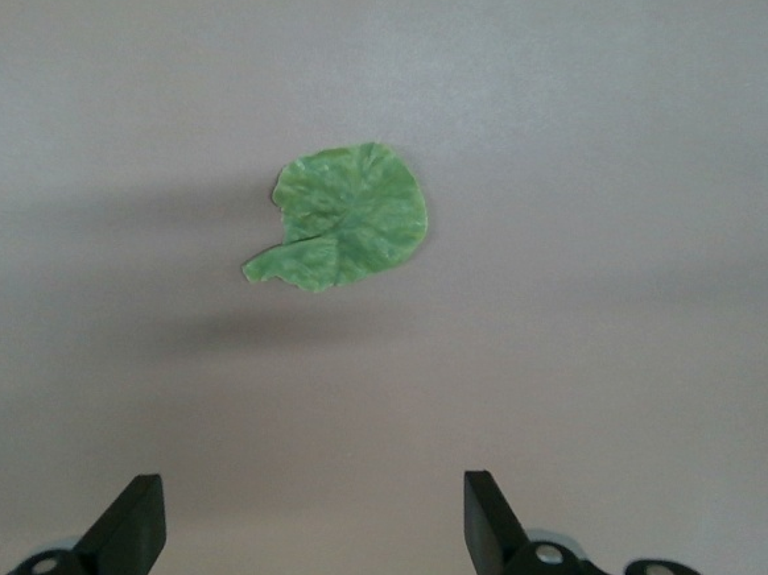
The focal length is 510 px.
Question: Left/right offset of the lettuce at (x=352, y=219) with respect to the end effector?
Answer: right: 1.6 cm

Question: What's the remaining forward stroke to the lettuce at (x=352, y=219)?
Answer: ~24.0 cm

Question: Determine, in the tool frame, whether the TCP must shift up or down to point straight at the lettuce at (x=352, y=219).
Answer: up

